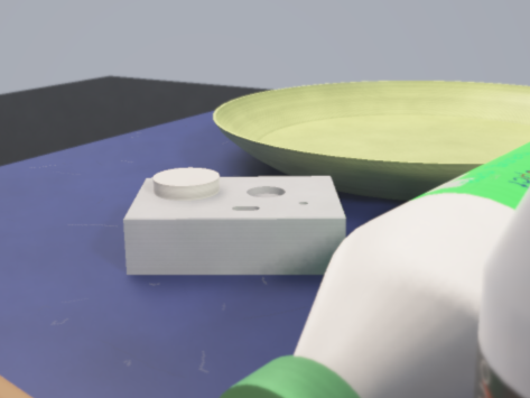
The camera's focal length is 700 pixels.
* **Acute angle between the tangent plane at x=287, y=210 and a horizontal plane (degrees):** 0°
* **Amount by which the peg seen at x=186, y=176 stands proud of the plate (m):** 0.007 m
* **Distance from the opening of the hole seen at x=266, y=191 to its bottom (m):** 0.003 m
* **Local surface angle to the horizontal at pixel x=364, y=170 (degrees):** 47°
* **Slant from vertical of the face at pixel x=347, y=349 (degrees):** 65°
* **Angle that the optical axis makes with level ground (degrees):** 18°
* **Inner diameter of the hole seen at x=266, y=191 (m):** 0.017 m
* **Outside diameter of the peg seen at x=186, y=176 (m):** 0.030 m
